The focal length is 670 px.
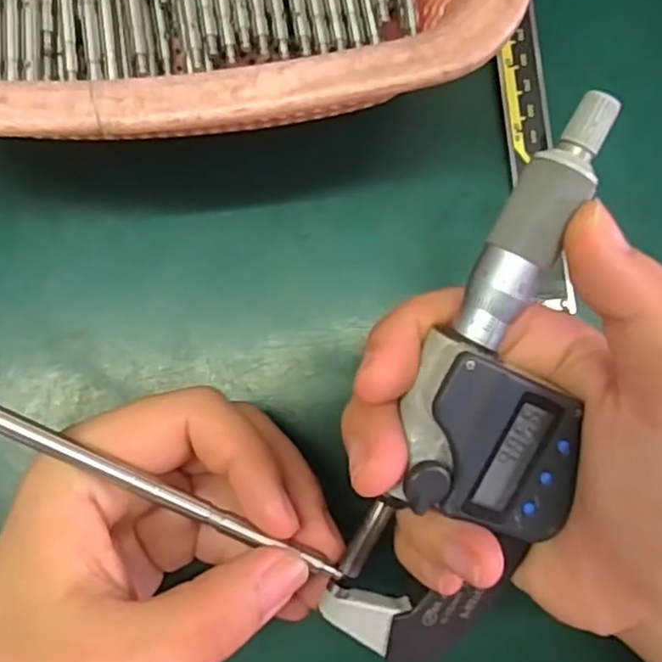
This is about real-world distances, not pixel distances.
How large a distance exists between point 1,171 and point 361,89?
152mm

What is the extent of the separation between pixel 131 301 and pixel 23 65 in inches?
3.45

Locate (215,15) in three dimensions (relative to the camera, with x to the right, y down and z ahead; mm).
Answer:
(-40, -112, 238)

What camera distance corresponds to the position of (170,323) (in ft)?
0.813

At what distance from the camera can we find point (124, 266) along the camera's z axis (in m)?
0.252

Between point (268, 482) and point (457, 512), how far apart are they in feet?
0.163

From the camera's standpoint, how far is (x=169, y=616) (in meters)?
0.161

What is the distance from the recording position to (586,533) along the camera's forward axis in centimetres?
17.5

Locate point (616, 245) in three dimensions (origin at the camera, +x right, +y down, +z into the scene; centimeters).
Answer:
(6.7, -2.0, 15.2)

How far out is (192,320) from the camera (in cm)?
24.7

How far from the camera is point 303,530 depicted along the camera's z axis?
0.183m

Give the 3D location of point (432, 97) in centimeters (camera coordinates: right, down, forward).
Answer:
(3.9, -8.8, 25.0)

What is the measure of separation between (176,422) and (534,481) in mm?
96

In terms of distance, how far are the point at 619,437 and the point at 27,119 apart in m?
0.170

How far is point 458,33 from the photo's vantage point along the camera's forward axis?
178mm

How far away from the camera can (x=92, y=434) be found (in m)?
0.177

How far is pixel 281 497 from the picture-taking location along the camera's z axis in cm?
17.7
